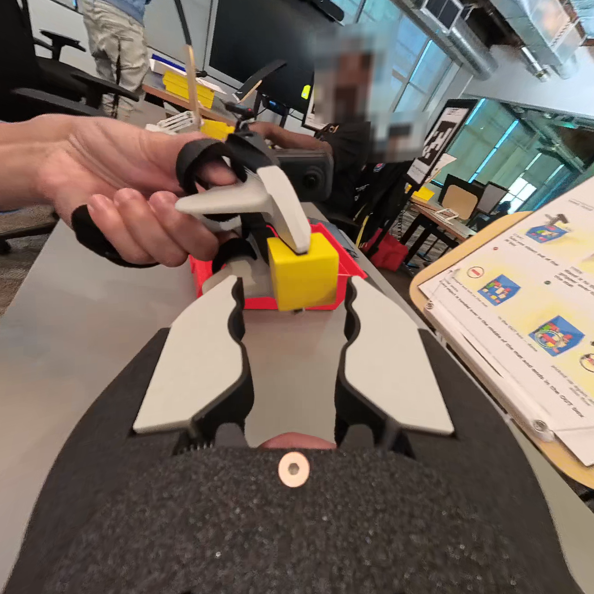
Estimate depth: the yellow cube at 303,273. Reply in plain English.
In camera coordinates, the yellow cube at 303,273 has a depth of 11.9 centimetres.
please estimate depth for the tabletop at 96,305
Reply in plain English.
The camera sees the tabletop at 96,305 at a depth of 32.6 centimetres.
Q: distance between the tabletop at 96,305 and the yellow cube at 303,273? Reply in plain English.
The yellow cube at 303,273 lies at a distance from the tabletop at 96,305 of about 33.7 centimetres.
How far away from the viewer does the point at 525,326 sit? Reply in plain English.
The scene depth at the point at 525,326 is 33.8 centimetres.
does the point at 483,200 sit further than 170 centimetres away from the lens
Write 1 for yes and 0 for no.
1
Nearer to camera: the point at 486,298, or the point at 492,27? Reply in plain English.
For the point at 486,298 versus the point at 492,27, closer to the camera is the point at 486,298.
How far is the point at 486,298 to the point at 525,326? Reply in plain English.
A string stretched from the point at 486,298 to the point at 525,326 would measure 6.0 centimetres.
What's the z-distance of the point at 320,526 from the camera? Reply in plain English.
The camera sees the point at 320,526 at a depth of 4.2 centimetres.
